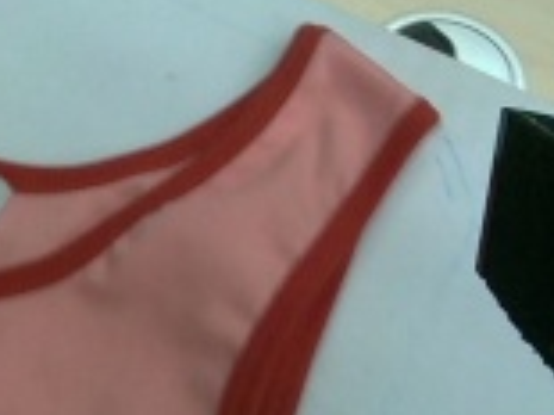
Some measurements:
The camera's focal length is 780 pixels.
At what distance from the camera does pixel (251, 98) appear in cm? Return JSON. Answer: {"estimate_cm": 25.2}
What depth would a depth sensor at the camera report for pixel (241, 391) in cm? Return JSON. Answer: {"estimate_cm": 21.3}
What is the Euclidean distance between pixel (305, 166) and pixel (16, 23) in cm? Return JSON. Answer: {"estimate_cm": 11.1}
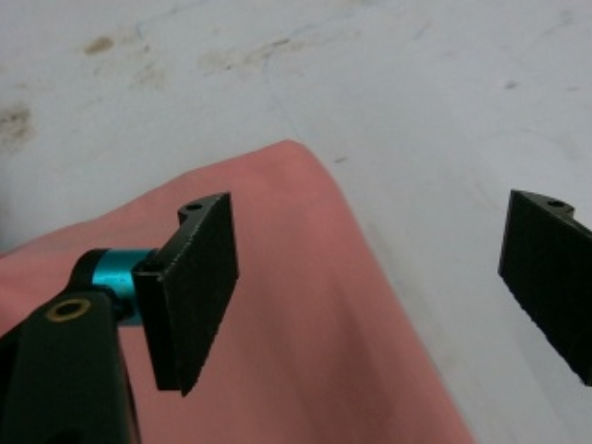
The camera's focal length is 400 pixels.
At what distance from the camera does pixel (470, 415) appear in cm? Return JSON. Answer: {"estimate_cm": 14.2}
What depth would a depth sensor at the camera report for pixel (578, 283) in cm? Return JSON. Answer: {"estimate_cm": 7.5}
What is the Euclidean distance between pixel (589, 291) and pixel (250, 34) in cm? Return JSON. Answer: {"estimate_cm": 22.0}
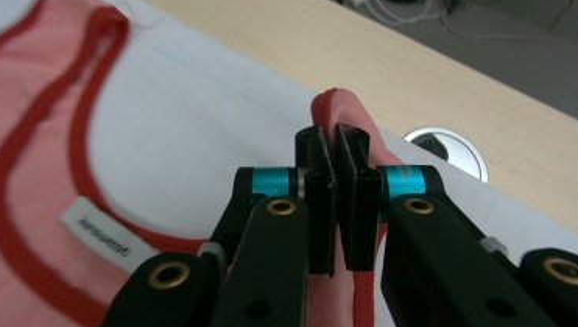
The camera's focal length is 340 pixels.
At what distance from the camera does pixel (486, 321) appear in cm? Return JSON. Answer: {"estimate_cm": 4.6}
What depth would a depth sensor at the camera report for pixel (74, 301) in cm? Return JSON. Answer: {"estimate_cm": 14.7}
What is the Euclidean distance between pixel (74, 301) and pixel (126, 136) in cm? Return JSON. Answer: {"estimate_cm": 8.1}
